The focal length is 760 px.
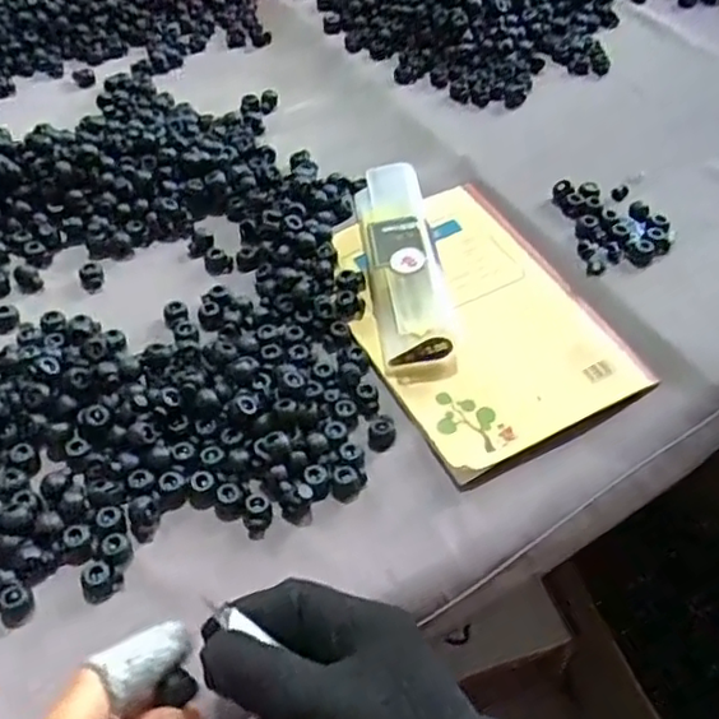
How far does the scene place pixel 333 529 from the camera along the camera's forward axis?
1.301 ft

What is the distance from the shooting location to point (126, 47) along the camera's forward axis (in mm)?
713

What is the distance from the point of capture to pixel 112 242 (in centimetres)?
53.8

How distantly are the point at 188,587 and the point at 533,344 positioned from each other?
249 millimetres

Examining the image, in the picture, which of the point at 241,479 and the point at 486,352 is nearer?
the point at 241,479

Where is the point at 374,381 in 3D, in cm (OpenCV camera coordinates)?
(0.9, 1.3, 46.1)

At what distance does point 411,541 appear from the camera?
1.284 ft

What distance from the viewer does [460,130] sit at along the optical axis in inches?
24.88

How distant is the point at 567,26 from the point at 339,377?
1.556 ft

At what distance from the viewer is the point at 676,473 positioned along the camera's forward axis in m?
0.435

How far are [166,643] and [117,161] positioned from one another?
1.277ft

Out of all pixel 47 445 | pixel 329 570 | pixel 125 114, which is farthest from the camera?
pixel 125 114

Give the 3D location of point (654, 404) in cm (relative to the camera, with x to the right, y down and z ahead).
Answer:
(17.5, 2.7, 45.1)

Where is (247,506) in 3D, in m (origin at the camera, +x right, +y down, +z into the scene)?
(-0.058, 0.077, 0.398)

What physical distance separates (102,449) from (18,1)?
509 mm

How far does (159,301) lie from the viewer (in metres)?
0.507

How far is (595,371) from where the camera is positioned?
1.509 ft

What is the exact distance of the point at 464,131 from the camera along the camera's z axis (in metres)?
0.631

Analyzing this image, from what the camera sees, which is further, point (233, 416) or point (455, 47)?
point (455, 47)

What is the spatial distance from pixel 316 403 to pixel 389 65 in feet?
1.228

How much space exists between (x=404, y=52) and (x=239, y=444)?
1.404ft

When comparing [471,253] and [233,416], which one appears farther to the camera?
[471,253]

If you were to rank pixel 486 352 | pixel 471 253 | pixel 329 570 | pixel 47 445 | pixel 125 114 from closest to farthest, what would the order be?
pixel 329 570 < pixel 47 445 < pixel 486 352 < pixel 471 253 < pixel 125 114
